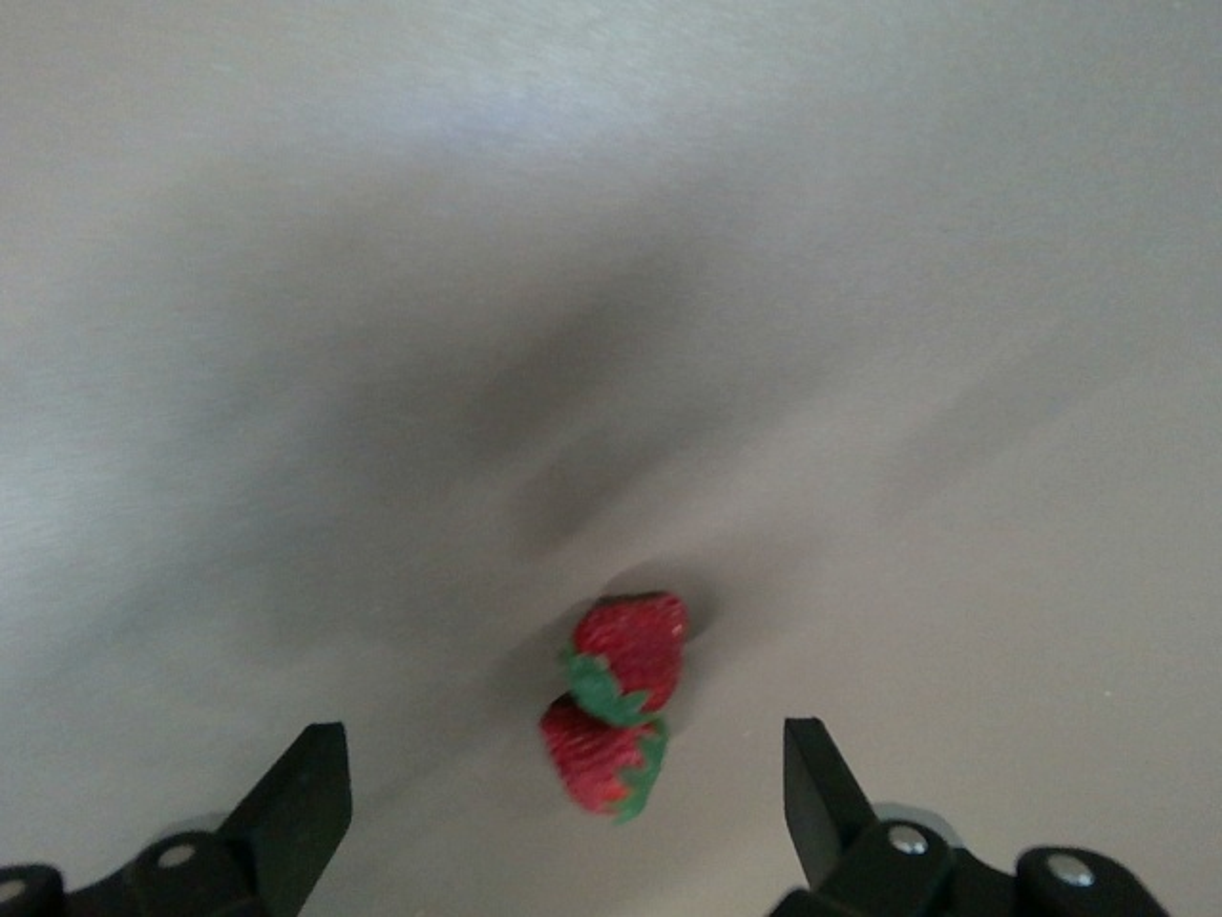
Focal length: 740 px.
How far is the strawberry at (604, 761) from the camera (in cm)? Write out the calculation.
Real span ~ 3.3 cm
Opposite edges: (546, 746), (655, 775)
Span in the image = sqrt((655 - 546)**2 + (775 - 746)**2) = 113 px
Depth = focal length * real span / span in the image = 740 * 3.3 / 113 = 21.6 cm
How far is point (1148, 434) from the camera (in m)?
0.214
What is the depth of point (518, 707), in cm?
22.2
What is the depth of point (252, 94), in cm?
15.4
